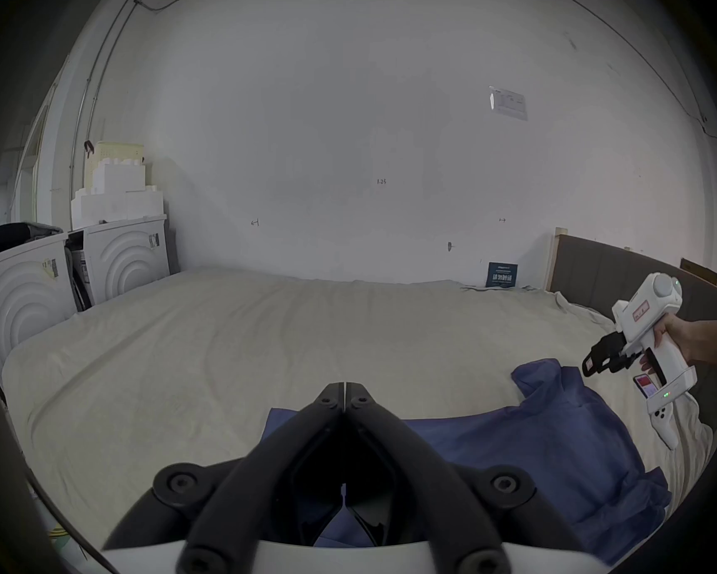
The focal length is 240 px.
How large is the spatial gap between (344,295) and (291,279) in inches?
12.29

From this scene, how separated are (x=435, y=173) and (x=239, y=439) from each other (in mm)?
1151

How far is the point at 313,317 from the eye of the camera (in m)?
0.677

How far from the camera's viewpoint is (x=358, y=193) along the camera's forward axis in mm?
1036

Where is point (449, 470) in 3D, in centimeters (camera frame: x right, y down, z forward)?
(2.6, 5.2, 5.1)

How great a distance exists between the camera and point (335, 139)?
967mm

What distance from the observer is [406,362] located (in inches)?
19.20

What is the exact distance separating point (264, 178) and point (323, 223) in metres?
0.392

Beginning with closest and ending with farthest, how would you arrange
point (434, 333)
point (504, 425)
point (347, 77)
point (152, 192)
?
point (504, 425) < point (434, 333) < point (347, 77) < point (152, 192)

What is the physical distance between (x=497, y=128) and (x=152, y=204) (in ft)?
6.253

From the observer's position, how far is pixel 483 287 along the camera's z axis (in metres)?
1.103

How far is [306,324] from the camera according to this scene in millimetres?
633

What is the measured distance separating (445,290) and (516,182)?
0.673 meters

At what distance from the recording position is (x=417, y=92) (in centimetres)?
85.5

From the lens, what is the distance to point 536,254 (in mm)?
1020

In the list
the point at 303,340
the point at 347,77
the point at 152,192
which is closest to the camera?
the point at 303,340

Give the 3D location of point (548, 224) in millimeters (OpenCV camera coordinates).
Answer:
(1009, -319, 966)

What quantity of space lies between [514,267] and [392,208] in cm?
70.4

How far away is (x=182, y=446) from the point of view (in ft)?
0.747

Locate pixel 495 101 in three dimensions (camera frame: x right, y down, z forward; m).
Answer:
(0.707, -0.918, 0.810)

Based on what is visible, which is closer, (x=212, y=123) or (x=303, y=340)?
(x=303, y=340)

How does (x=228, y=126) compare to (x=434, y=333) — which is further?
(x=228, y=126)

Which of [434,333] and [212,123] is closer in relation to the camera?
[434,333]
